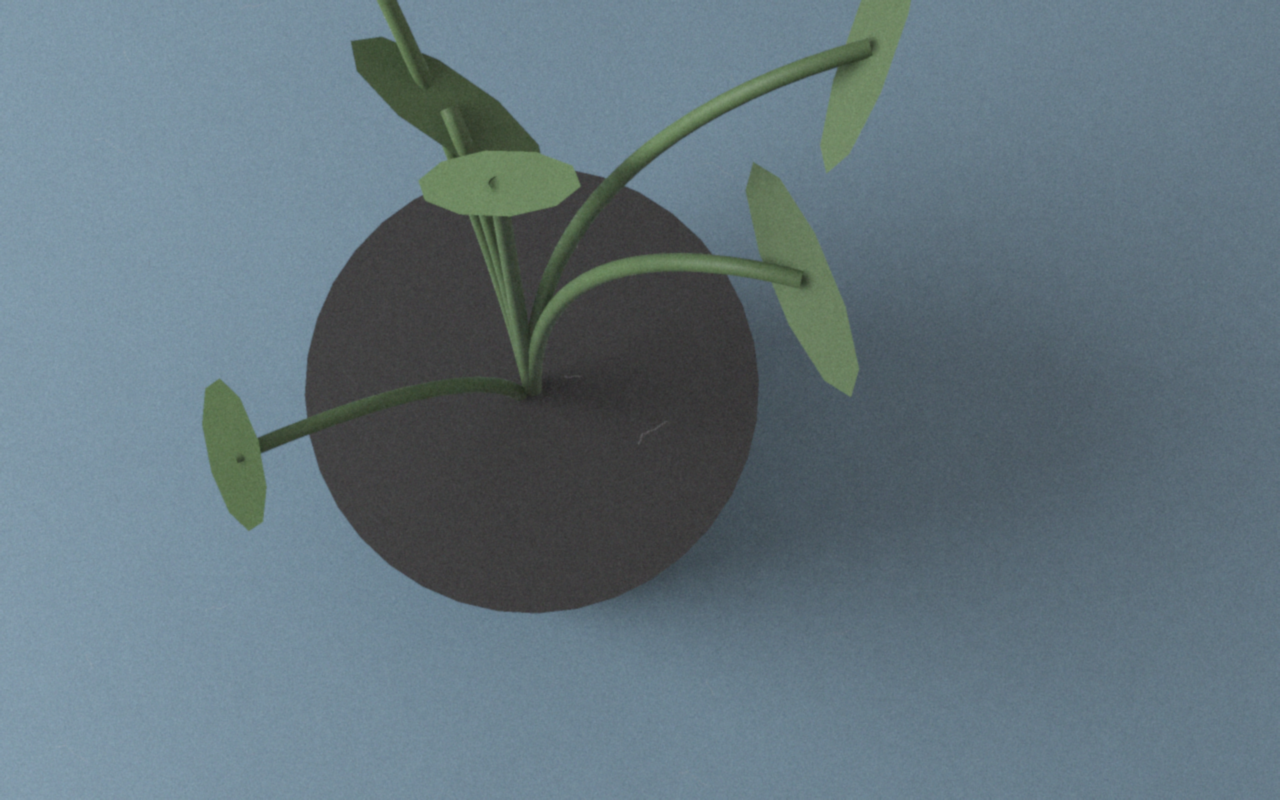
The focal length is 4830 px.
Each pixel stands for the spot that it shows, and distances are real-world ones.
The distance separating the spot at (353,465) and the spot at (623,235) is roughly 0.09 metres.
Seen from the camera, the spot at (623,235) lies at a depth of 1.24 metres.
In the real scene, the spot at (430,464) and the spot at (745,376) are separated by 0.08 metres, point to point.
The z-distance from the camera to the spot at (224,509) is 1.34 metres.
